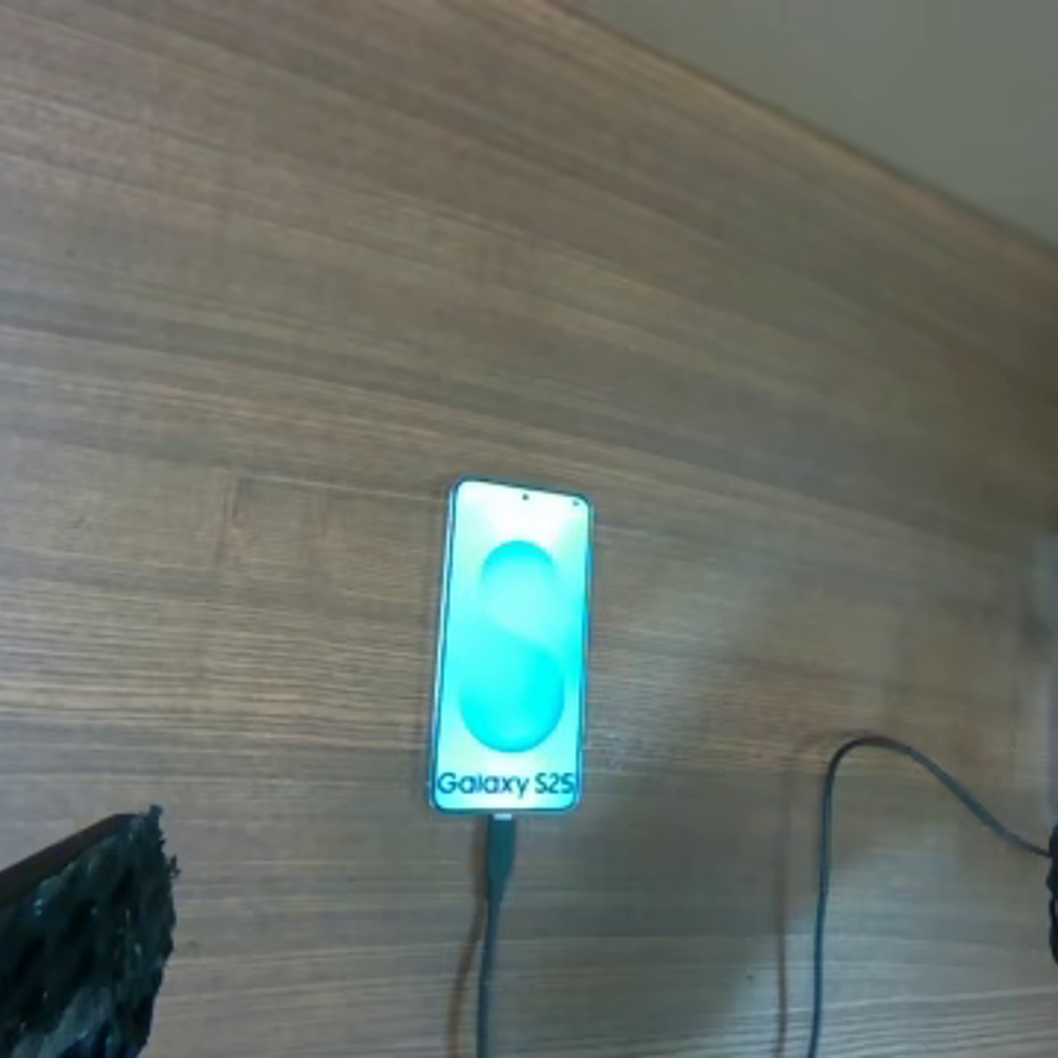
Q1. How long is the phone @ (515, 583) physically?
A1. approximately 5.7 in

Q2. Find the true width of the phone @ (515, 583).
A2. approximately 2.7 in

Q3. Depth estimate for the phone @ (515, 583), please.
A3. approximately 17.1 in

